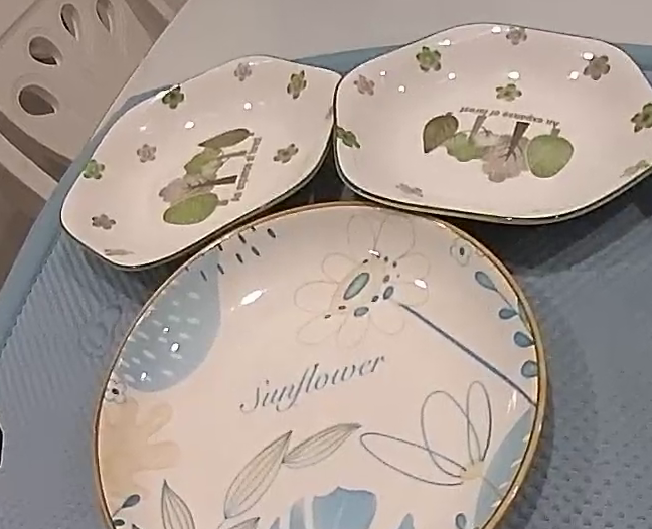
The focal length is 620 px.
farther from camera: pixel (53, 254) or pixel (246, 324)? Pixel (53, 254)
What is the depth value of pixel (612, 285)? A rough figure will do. 267 mm
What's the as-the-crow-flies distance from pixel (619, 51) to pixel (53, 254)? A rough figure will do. 394 mm
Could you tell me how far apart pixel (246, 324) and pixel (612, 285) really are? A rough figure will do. 179 mm
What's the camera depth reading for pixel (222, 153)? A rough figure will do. 413 mm
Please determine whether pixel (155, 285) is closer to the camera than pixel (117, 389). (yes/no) No
